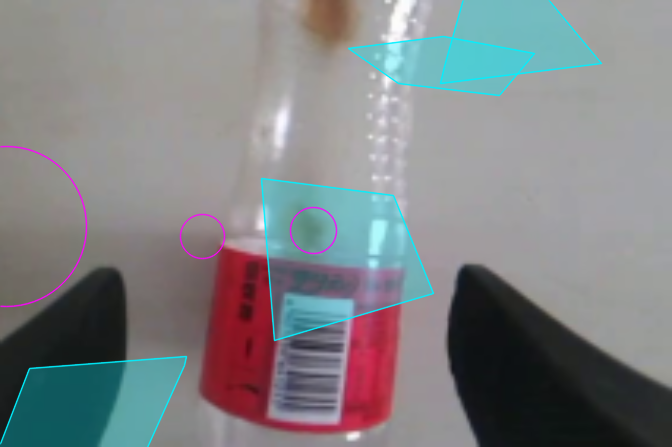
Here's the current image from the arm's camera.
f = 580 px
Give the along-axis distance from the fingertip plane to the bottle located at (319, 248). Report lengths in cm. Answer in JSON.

{"value_cm": 9.1}

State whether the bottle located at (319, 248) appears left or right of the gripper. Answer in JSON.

{"value": "right"}

